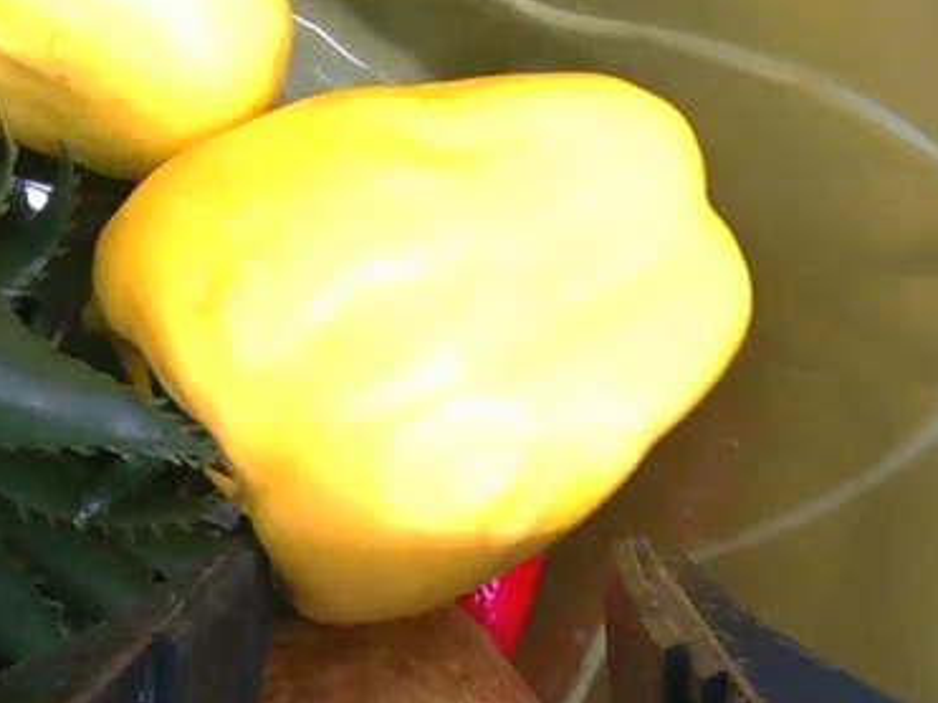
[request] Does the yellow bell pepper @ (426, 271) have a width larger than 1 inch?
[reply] Yes.
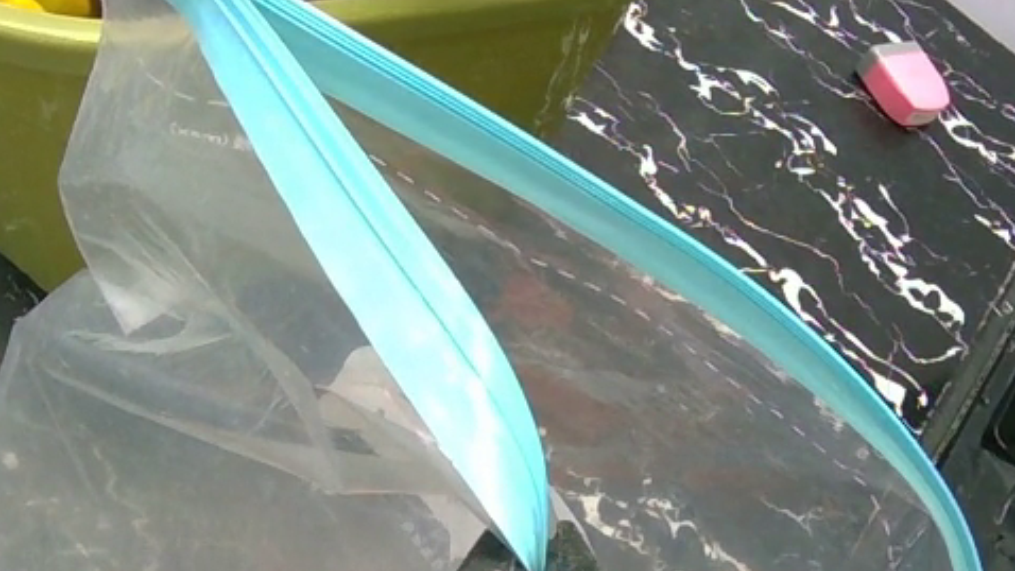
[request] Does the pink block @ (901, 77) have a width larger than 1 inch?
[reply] Yes.
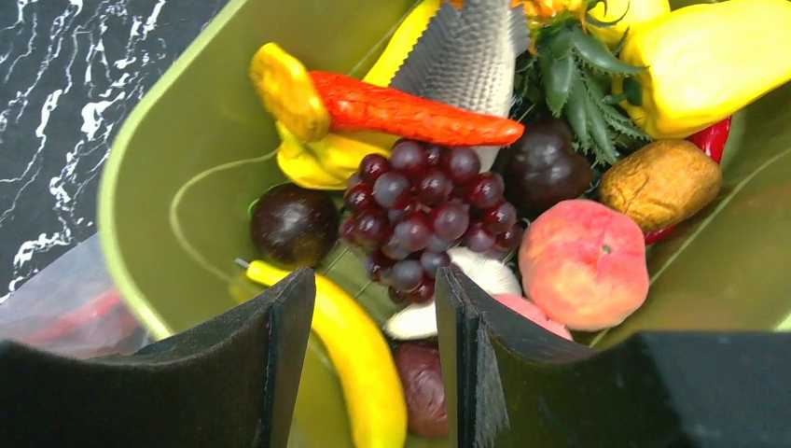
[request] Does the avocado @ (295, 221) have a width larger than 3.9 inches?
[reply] No.
